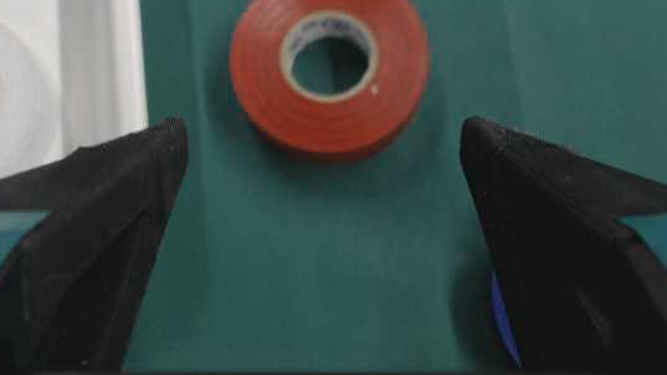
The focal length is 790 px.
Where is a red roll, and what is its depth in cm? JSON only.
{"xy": [345, 3], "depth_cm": 30.0}
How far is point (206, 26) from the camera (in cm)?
31.9
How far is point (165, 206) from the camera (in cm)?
15.4
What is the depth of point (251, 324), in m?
0.281
